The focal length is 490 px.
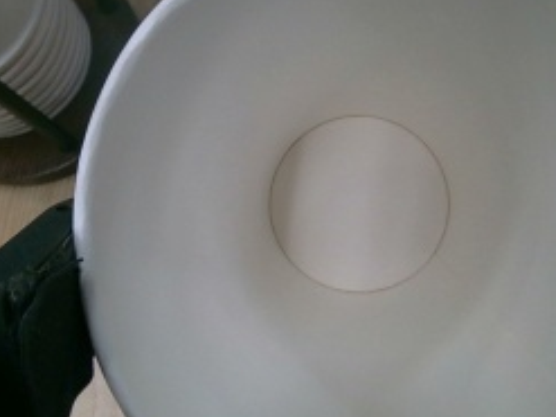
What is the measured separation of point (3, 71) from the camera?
0.545 ft

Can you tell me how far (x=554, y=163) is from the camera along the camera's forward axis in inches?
2.93

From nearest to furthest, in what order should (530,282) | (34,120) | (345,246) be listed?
(530,282) < (345,246) < (34,120)

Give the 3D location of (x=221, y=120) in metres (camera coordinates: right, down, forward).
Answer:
(-0.010, -0.016, 0.090)

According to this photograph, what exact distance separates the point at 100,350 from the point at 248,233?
4.1 centimetres

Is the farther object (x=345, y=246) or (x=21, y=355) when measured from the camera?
(x=345, y=246)

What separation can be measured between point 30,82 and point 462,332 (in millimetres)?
169

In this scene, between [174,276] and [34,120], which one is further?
[34,120]

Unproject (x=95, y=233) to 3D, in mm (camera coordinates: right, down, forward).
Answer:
(-28, 4, 76)

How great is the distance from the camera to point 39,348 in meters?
0.064

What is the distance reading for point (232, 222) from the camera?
0.335ft

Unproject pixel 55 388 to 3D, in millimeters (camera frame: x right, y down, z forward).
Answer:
(-31, 25, 67)

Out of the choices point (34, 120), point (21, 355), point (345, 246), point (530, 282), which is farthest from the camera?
point (34, 120)

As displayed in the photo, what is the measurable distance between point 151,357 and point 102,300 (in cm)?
1.2

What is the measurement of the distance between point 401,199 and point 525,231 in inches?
1.19

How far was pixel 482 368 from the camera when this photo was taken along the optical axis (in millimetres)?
83

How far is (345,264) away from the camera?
0.116 m

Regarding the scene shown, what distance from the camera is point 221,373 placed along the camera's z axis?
8.6 centimetres

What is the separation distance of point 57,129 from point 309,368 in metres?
0.144

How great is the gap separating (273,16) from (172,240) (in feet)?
0.138

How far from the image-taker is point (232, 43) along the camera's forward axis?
0.261ft

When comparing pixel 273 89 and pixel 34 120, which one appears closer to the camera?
pixel 273 89

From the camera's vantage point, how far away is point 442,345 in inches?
3.62
